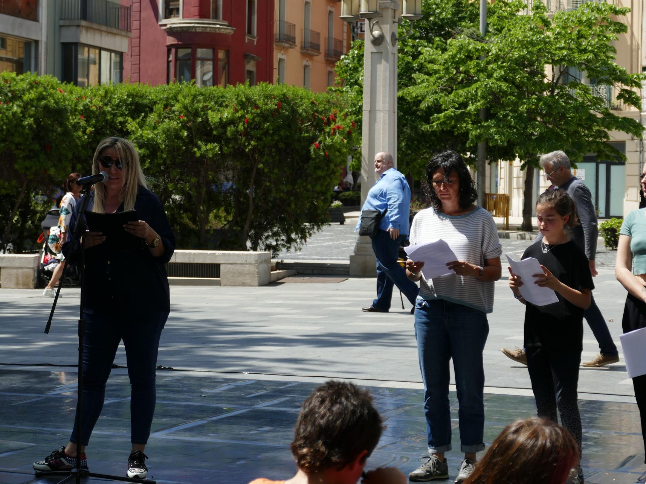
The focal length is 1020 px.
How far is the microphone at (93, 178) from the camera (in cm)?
519.5
